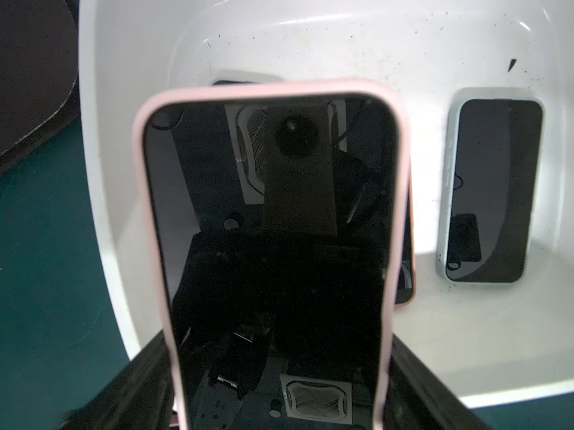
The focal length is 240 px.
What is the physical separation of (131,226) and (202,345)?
0.10 metres

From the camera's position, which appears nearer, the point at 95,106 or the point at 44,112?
the point at 95,106

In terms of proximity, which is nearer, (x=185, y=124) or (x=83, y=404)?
(x=185, y=124)

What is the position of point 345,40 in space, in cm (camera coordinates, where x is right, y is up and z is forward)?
(4.7, 13.3, 19.4)

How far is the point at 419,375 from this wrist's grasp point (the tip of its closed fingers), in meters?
0.05

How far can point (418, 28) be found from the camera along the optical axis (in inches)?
7.73

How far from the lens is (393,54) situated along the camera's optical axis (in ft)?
0.65

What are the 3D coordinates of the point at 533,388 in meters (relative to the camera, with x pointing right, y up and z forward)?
(0.149, -0.098, 0.154)

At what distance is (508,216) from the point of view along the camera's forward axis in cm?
21.3

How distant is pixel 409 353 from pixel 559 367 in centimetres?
16.2

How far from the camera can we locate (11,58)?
0.17m

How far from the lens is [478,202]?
0.692ft

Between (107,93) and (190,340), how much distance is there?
13.0cm

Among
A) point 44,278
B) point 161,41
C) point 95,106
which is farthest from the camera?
point 44,278

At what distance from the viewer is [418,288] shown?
22.3 centimetres

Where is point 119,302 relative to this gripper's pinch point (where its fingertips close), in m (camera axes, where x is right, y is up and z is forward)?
(-0.091, 0.002, 0.037)

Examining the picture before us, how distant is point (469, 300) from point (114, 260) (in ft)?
0.91

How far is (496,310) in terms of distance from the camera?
0.22 metres

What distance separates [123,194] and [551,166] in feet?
1.08

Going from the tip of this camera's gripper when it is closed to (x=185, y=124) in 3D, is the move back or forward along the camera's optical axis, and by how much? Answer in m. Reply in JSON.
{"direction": "back", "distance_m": 0.029}

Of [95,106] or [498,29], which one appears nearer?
[95,106]

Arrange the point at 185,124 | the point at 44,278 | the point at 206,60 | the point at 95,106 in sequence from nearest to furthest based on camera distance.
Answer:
the point at 185,124, the point at 95,106, the point at 206,60, the point at 44,278

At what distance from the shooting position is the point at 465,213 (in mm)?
212

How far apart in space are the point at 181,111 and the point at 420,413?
0.11m

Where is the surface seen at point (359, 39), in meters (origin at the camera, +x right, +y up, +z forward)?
(0.058, 0.133, 0.194)

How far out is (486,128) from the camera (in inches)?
8.00

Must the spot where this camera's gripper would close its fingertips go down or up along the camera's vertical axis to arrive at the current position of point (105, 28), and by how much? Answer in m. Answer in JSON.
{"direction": "up", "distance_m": 0.141}
